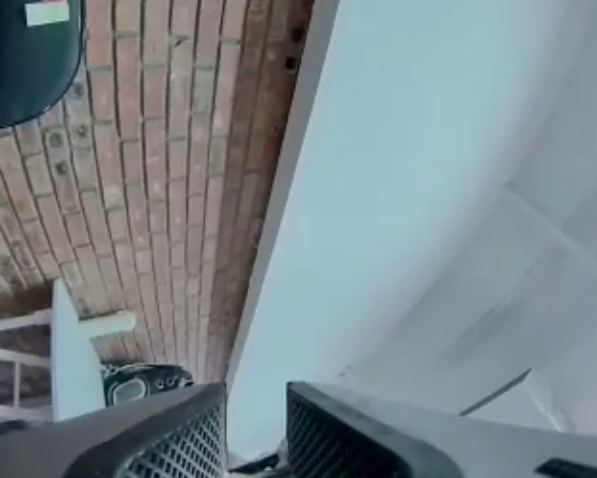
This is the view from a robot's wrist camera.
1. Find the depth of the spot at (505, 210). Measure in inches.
66.6 inches
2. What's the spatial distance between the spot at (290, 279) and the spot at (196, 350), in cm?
71.3 centimetres
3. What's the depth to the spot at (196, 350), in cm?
137.2 centimetres
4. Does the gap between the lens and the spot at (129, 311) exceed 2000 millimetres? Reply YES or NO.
NO
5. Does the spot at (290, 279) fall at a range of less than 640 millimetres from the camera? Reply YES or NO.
NO
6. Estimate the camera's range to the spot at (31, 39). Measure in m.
0.308 metres
